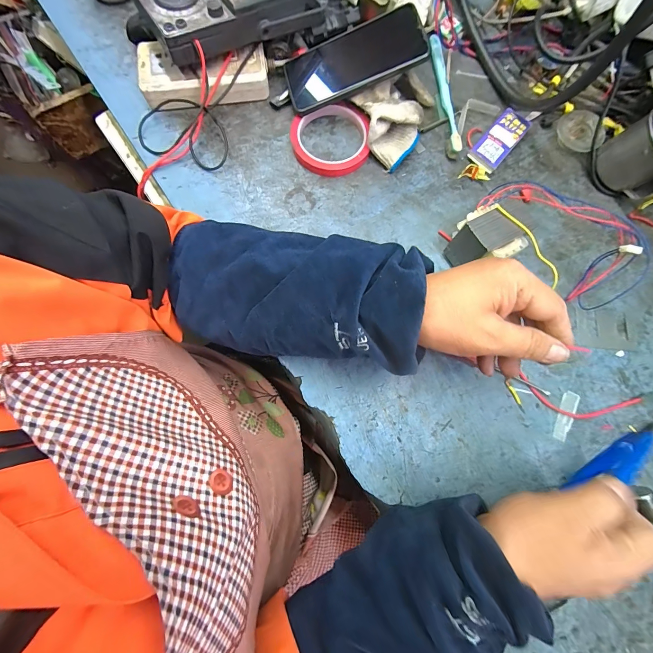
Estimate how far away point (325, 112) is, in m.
0.373
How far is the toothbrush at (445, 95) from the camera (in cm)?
40.1
